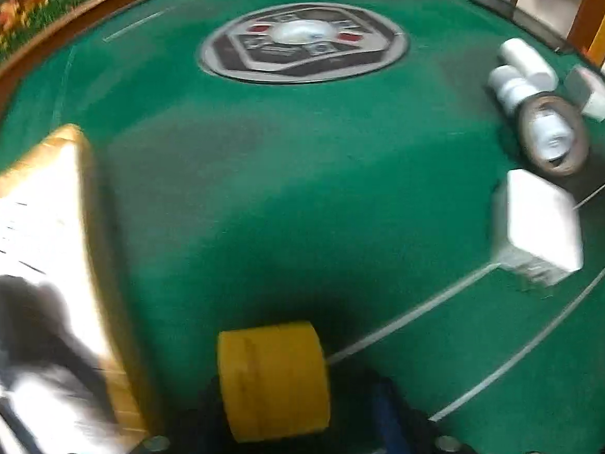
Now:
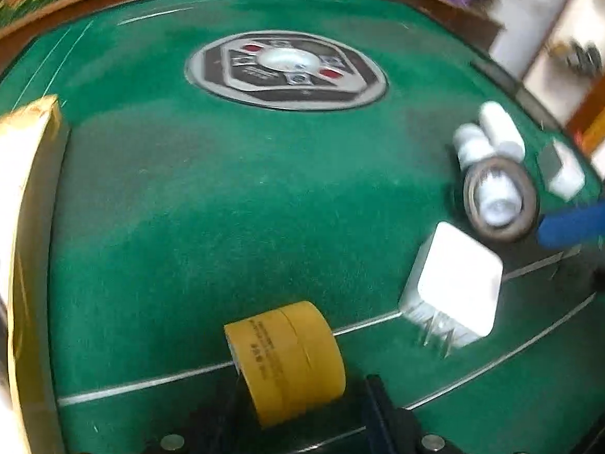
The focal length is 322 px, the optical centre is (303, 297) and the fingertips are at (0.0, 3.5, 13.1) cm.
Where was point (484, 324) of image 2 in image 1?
[573, 260]
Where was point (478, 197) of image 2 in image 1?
[533, 136]
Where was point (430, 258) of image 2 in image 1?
[513, 206]
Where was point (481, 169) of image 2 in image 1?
[530, 110]
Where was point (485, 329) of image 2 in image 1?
[575, 265]
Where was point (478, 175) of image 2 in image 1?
[529, 116]
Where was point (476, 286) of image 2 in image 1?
[559, 225]
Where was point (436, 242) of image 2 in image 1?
[514, 190]
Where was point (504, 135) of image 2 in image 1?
[534, 68]
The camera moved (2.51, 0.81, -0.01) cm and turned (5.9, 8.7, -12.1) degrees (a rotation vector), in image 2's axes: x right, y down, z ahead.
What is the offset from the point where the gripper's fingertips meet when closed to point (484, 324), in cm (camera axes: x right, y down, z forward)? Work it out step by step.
Match in image 1: (573, 260)
Lens distortion: too large to triangulate
Depth: about 13.2 cm
Right of the camera: about 8.3 cm
Down from the camera: about 1.3 cm
Offset = (right, down, depth) - fingertips = (8.3, 1.3, 13.2) - (0.0, 3.5, 13.1) = (8.3, -2.2, 0.1) cm
If I closed now, would that point be between the fingertips? no
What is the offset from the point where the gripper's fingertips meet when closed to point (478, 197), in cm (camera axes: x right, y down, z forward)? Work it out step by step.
Match in image 1: (533, 136)
Lens distortion: too large to triangulate
Depth: about 16.6 cm
Right of the camera: about 10.5 cm
Down from the camera: about -6.0 cm
Offset = (right, down, depth) - fingertips = (10.5, -6.0, 16.6) - (0.0, 3.5, 13.1) = (10.5, -9.5, 3.5) cm
If I closed now, would that point be between the fingertips? no
